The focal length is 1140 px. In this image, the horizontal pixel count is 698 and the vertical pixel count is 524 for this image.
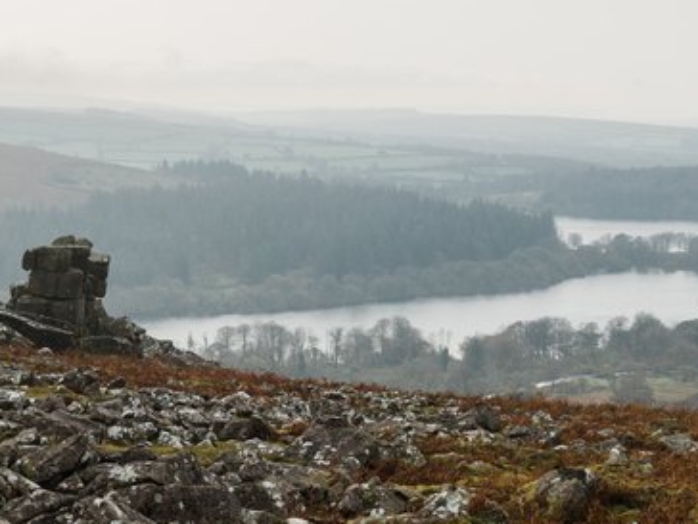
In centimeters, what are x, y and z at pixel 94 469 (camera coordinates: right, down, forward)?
(-394, 323, 1747)

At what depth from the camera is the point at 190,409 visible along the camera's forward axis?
29168 mm

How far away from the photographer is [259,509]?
57.8 ft

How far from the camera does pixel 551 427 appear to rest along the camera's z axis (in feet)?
102

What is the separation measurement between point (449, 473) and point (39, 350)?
3377cm

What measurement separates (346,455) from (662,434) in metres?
11.0

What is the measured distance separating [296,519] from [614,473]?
7990 millimetres

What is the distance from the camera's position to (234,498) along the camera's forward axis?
16681 millimetres

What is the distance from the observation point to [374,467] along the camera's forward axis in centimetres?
2284

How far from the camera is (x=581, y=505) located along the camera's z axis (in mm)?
19439

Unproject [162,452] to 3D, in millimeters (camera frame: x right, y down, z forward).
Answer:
(-3693, 3721, 22290)

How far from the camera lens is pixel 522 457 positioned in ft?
85.1

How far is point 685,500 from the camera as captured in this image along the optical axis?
67.0ft

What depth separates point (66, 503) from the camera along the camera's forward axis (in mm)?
14834

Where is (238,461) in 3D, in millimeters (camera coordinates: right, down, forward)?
(-2033, 3534, 20539)

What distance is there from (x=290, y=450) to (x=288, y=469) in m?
3.93
